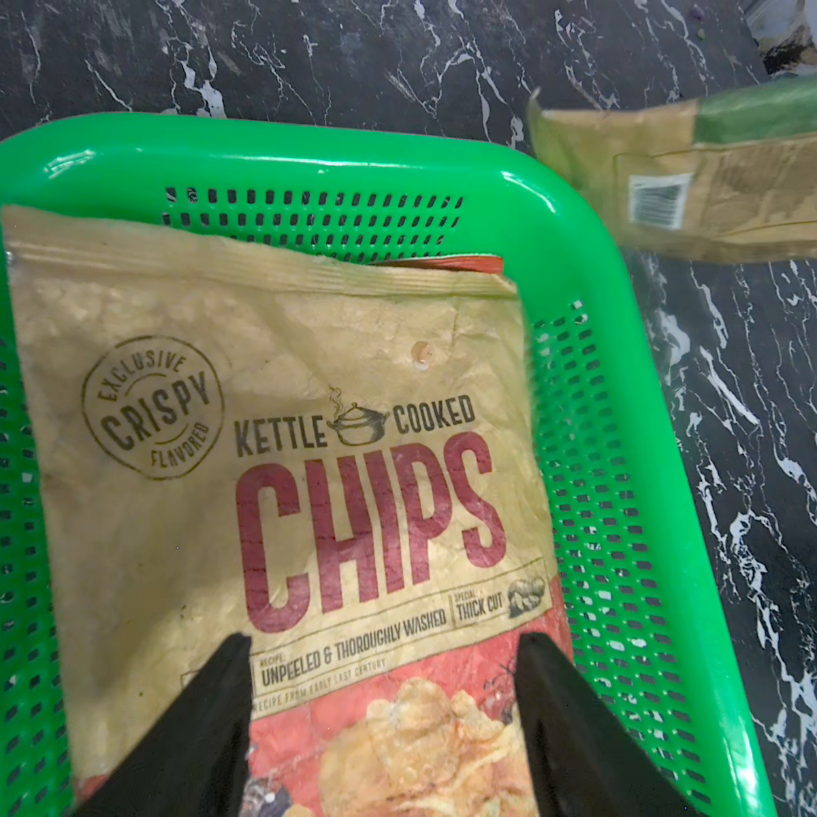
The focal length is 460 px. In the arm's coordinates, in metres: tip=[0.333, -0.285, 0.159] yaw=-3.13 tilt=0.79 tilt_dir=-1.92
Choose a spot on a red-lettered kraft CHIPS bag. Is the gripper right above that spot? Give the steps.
Red-lettered kraft CHIPS bag: at (280, 410)
Going straight down, the gripper lands at: (321, 604)
Gap right in the picture ≈ -0.018 m
Gap up in the picture ≈ 0.064 m
Picture right, in the arm's axes = (cos(yaw), sin(yaw)) = (cos(-3.13), sin(-3.13)) = (-1.000, -0.012)
Picture up, in the arm's axes = (-sin(yaw), cos(yaw)) = (0.012, -1.000)
Move = gap right × picture right + gap up × picture up = -0.018 × (-1.000, -0.012) + 0.064 × (0.012, -1.000) = (0.019, -0.064) m
New position = tip + move = (0.333, -0.285) + (0.019, -0.064) = (0.352, -0.349) m
Length of the move = √(0.019² + (-0.064)²) = 0.067 m
Lined up (within 0.02 m)? 0.067 ≥ 0.02, so no
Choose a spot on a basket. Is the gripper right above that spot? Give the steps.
Basket: at (181, 171)
Going straight down, the gripper lands at: (321, 604)
Gap right in the picture ≈ -0.059 m
Gap up in the picture ≈ 0.142 m
Picture right, in the arm's axes = (cos(yaw), sin(yaw)) = (cos(-3.13), sin(-3.13)) = (-1.000, -0.012)
Picture up, in the arm's axes = (-sin(yaw), cos(yaw)) = (0.012, -1.000)
Move = gap right × picture right + gap up × picture up = -0.059 × (-1.000, -0.012) + 0.142 × (0.012, -1.000) = (0.061, -0.141) m
New position = tip + move = (0.333, -0.285) + (0.061, -0.141) = (0.394, -0.426) m
Length of the move = √(0.061² + (-0.141)²) = 0.154 m
Lined up (within 0.02 m)? 0.154 ≥ 0.02, so no
